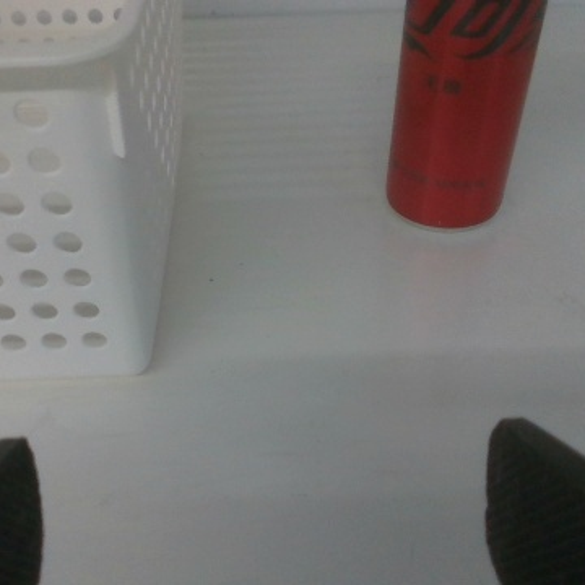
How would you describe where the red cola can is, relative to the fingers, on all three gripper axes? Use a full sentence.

The move that takes the tool tip to the red cola can, in its own frame, is 8.4 cm to the right, 2.7 cm up and 20.9 cm forward.

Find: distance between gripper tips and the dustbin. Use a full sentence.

From the end effector fingertips to the dustbin it is 16.8 cm.

